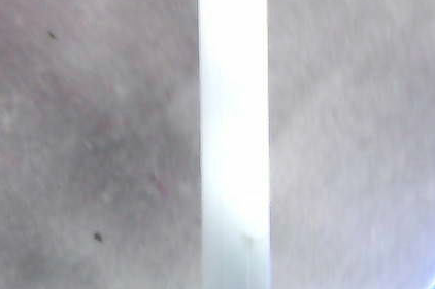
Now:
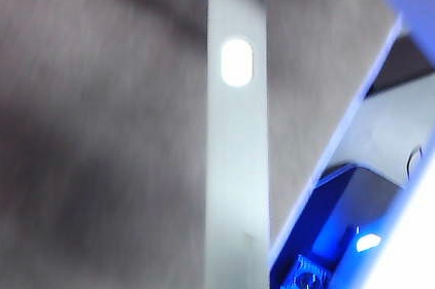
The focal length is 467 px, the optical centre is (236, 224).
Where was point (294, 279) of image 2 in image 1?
out of view
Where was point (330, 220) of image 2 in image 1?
hidden
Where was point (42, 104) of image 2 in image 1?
hidden
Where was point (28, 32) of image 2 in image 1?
hidden
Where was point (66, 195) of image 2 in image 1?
hidden
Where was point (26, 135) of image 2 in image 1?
hidden
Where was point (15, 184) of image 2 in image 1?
hidden
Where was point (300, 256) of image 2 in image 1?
out of view
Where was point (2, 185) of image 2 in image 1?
hidden
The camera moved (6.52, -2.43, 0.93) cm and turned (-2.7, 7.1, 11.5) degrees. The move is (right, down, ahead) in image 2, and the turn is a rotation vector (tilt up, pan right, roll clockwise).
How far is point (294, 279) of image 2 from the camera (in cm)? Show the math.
Match in image 1: out of view, so can't triangulate
Depth by eye: about 86.7 cm
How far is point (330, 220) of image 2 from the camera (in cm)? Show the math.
Match in image 1: hidden, so can't triangulate
Depth by eye: about 90.6 cm
